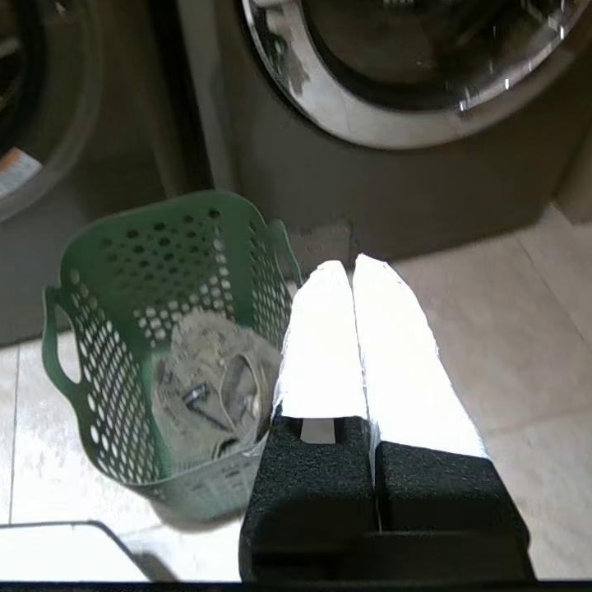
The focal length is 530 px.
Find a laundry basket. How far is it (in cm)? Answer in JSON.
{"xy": [174, 257], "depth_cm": 83.2}
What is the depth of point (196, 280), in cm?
88.2
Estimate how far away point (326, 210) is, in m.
0.913
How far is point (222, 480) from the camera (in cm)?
59.4
